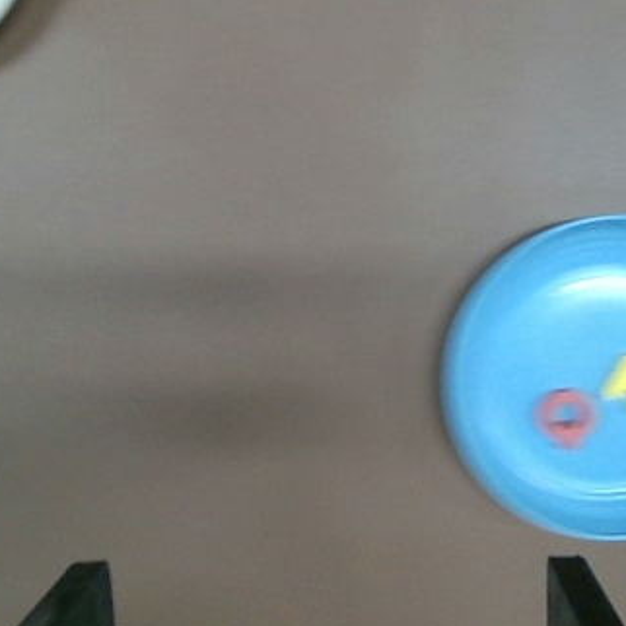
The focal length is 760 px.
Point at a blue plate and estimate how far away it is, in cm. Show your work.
Pixel: (617, 362)
Endpoints: (618, 216), (618, 537)
Span in the image = 537 - 216 = 321 px
True span ≈ 19.5 cm
Distance = focal length × true span / span in the image = 760 × 19.5 / 321 = 46.2 cm
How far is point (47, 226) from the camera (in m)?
0.478
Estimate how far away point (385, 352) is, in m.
0.475
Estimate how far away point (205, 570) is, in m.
0.497
